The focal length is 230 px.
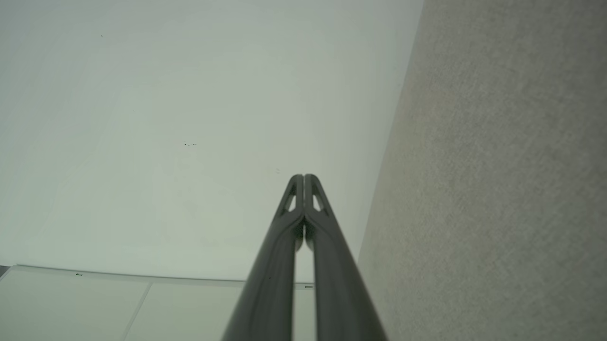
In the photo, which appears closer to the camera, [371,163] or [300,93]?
[300,93]

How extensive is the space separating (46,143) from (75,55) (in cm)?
33.3

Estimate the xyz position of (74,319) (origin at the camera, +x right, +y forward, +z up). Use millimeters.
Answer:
(-782, 736, -526)

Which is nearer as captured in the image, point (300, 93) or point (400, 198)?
point (400, 198)

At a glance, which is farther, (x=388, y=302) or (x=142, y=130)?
(x=142, y=130)

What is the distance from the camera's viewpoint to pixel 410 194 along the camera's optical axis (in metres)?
0.287

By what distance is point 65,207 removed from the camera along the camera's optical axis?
80.0cm

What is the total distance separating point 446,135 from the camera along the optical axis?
8.41 inches

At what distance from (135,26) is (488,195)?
669 millimetres

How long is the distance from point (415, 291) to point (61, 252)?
4.427 ft

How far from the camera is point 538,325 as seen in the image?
12.7 centimetres

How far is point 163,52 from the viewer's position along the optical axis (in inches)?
20.20

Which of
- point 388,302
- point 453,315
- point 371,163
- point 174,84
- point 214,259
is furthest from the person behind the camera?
point 214,259

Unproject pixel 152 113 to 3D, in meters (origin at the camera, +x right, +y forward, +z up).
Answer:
(-0.390, 0.594, 0.139)

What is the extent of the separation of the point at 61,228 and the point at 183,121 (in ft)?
2.545

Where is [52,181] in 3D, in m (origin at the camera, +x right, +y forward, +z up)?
(-0.834, 0.732, -0.051)

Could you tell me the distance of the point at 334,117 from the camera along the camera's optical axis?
597 mm

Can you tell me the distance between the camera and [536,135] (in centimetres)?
13.1

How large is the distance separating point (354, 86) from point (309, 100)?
0.365ft

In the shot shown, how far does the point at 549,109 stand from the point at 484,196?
0.071 meters

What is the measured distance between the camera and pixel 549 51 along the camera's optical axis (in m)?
0.122

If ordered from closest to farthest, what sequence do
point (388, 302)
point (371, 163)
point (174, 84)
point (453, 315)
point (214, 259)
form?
point (453, 315) → point (388, 302) → point (174, 84) → point (371, 163) → point (214, 259)

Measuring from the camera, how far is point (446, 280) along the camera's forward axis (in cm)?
21.3
